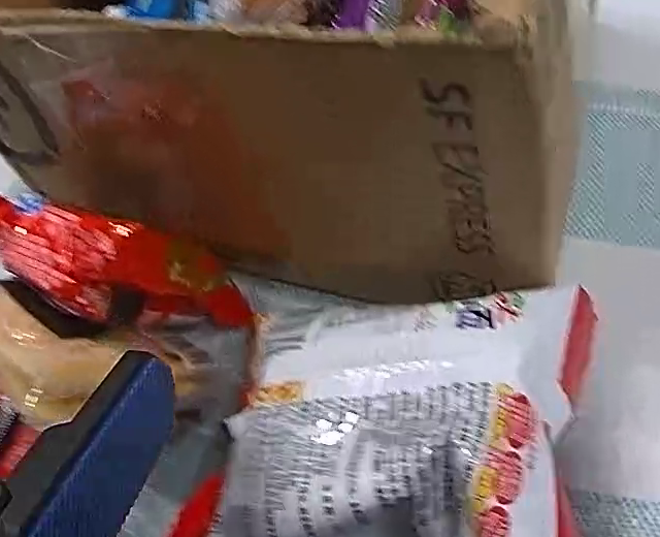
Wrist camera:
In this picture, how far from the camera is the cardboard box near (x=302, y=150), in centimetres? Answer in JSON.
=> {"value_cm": 15}
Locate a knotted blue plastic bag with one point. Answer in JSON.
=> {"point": null}
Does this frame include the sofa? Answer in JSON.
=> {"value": false}
